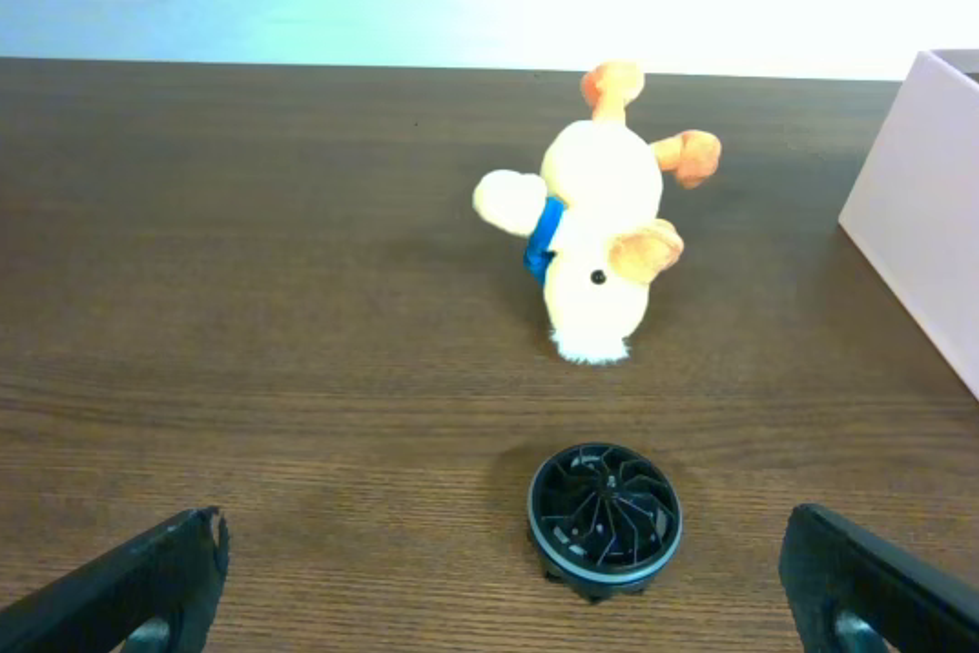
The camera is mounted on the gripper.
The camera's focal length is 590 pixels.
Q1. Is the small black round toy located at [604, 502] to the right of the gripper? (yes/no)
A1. yes

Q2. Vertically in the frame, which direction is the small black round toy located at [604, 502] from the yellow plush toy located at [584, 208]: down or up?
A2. down

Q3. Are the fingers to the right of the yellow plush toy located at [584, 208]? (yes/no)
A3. no

